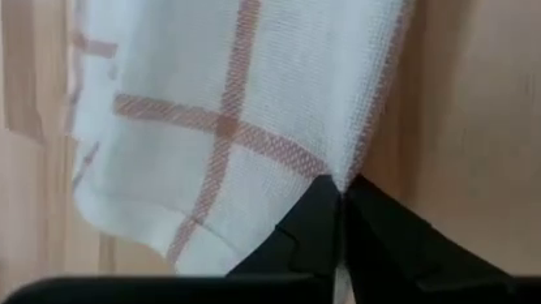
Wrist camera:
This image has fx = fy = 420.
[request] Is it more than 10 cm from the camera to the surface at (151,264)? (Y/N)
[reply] Y
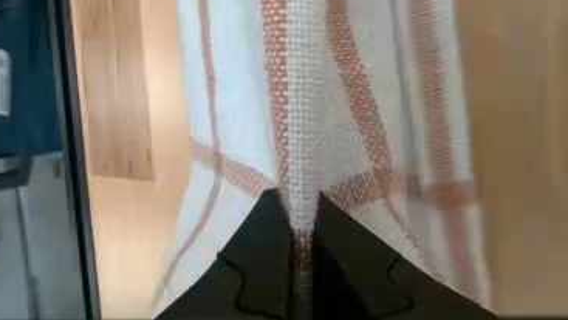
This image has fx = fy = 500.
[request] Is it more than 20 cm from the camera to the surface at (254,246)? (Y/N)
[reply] N
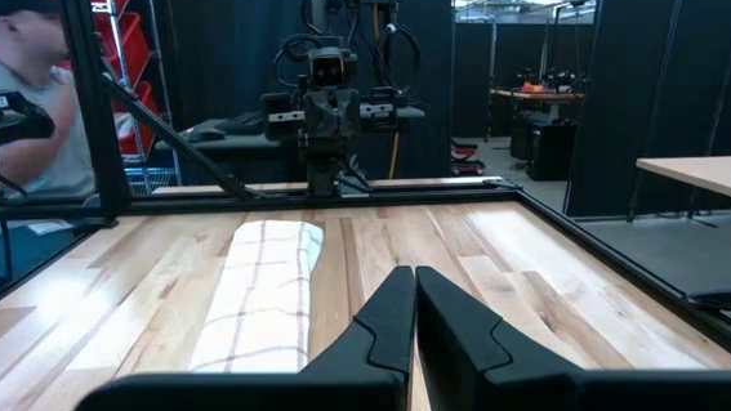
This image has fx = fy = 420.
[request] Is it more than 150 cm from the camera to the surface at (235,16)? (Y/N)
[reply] Y
